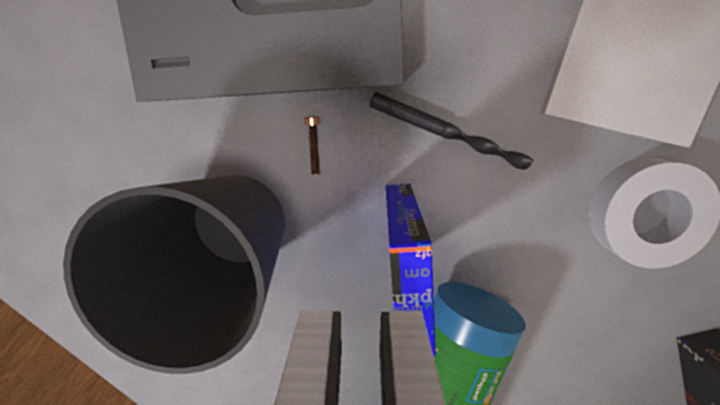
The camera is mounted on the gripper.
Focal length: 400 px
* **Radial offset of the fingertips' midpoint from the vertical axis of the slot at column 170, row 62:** 0.138 metres
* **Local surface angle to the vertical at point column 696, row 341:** 0°
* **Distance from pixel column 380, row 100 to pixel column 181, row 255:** 0.148 metres
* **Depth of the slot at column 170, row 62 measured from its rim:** 0.004 metres
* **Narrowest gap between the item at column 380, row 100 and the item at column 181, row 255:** 0.079 metres
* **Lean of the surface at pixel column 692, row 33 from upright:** 90°
